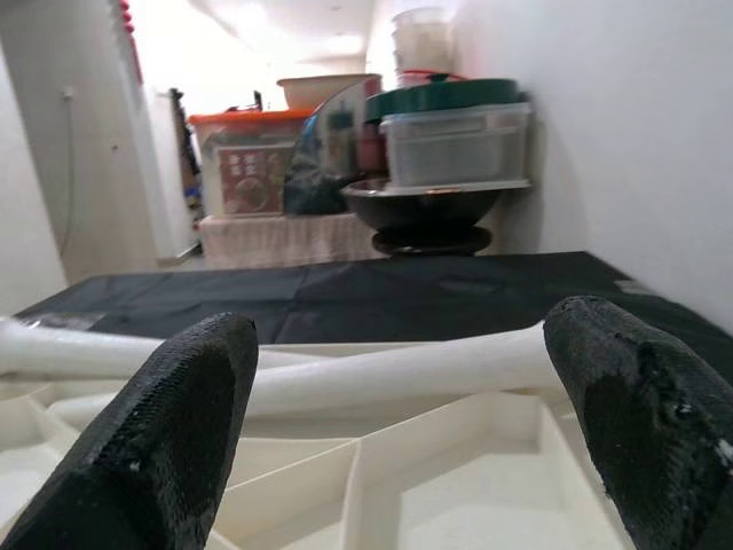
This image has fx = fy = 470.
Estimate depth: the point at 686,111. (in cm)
I'd say 49.7 centimetres.
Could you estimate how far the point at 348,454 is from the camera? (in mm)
Approximately 262 millimetres.
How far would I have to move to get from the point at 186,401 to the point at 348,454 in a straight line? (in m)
Close to 0.211 metres.
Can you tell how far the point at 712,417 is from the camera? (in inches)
I'd say 2.4 inches.
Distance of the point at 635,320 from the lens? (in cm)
Around 8.1 centimetres.
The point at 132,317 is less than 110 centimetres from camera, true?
Yes.
